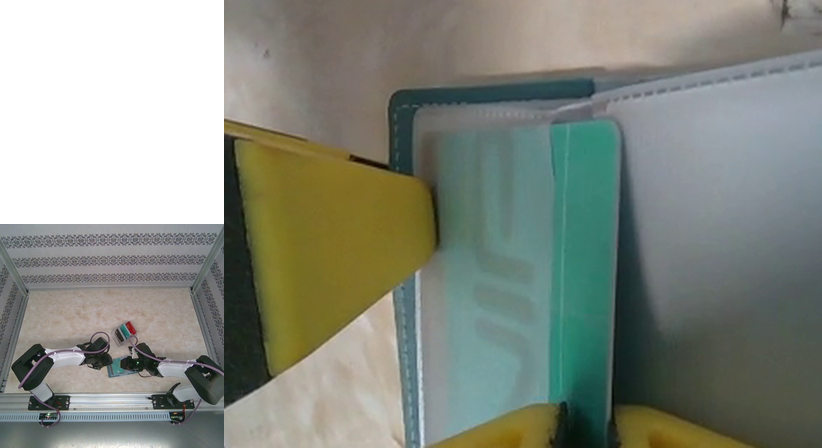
How far does the hand have to reach forward to get level with the teal-green card at pixel x=584, y=262? In centimetres, please. Round it.
1cm or so.
what correction lines the end effector up with the teal-green card at pixel x=584, y=262? horizontal and vertical
In centimetres, please. Round it.
The move is 0cm to the left and 2cm up.
